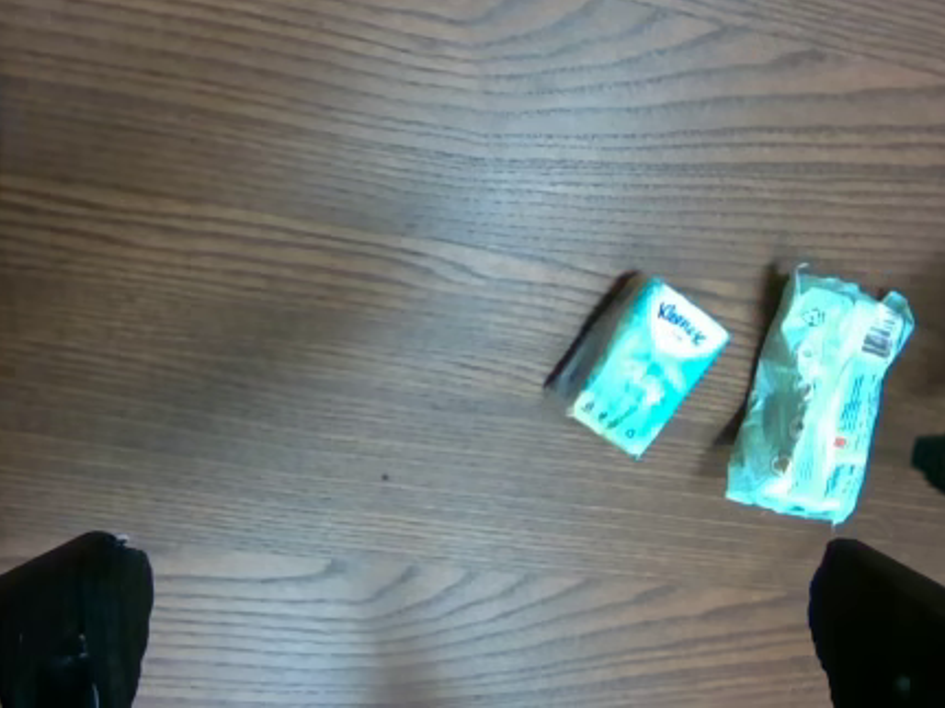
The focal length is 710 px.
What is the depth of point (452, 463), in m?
0.350
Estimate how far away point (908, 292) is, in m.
0.375
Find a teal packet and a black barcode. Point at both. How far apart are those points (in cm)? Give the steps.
Teal packet: at (643, 354), depth: about 32.4 cm
Black barcode: at (878, 343), depth: about 34.9 cm
Offset across the image: about 12.2 cm
Depth offset = 34.9 - 32.4 = 2.5 cm
Distance = sqrt(offset across the image^2 + depth offset^2) = sqrt(12.2^2 + 2.5^2) = 12.5 cm
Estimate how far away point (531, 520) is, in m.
0.362
